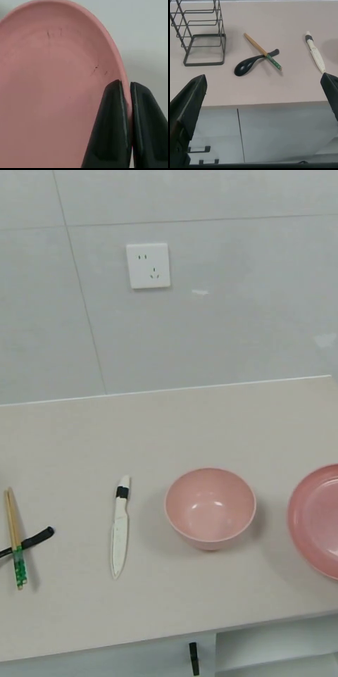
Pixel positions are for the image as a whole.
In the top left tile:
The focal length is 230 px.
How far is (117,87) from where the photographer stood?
0.11 metres

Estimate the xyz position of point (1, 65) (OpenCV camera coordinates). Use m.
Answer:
(-0.066, -0.015, 0.197)

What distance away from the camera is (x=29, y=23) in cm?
17.9

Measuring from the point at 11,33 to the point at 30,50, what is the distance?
0.02m

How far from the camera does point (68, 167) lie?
145 mm

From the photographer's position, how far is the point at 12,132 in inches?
7.16

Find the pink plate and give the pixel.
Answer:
[32, 110]

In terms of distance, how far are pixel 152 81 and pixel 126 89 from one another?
0.17m

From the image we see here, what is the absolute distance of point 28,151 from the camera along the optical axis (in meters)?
0.17

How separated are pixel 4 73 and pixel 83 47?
7.8cm

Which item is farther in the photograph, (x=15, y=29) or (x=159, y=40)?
(x=159, y=40)

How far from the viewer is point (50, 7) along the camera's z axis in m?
0.16

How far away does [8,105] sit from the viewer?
0.19 meters

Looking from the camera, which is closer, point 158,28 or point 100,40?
point 100,40

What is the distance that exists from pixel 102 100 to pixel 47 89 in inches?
2.86

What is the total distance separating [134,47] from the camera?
0.956ft

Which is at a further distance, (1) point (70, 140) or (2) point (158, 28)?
(2) point (158, 28)

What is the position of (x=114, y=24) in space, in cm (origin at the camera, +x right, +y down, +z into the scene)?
(4.1, -8.0, 31.5)
